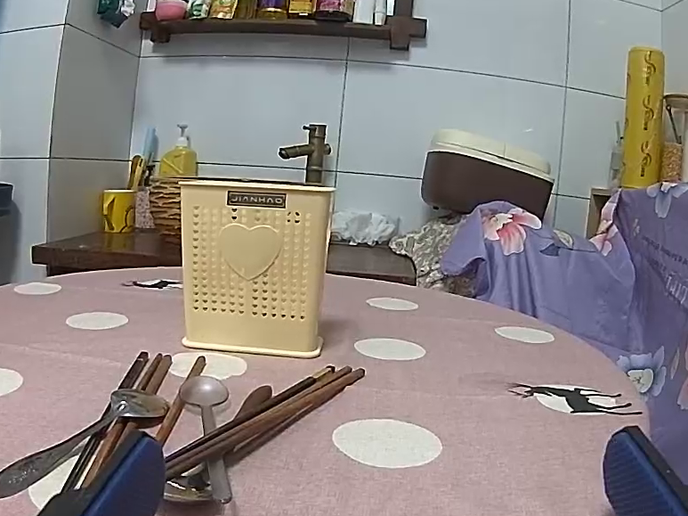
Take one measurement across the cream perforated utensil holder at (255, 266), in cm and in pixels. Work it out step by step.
Physical size ≈ 13.2 cm
Opposite edges: (182, 261), (324, 272)
Size in the image = √((324 - 182)² + (272 - 261)²) = 142 px
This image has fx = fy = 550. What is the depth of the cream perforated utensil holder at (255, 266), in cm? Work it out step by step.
Depth = focal length × physical size / size in the image = 550 × 13.2 / 142 = 51.1 cm
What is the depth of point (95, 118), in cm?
116.6
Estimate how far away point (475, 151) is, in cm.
118.1
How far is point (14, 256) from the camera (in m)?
1.035
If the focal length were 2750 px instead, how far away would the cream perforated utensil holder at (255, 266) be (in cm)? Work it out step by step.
Depth = focal length × physical size / size in the image = 2750 × 13.2 / 142 = 255.6 cm
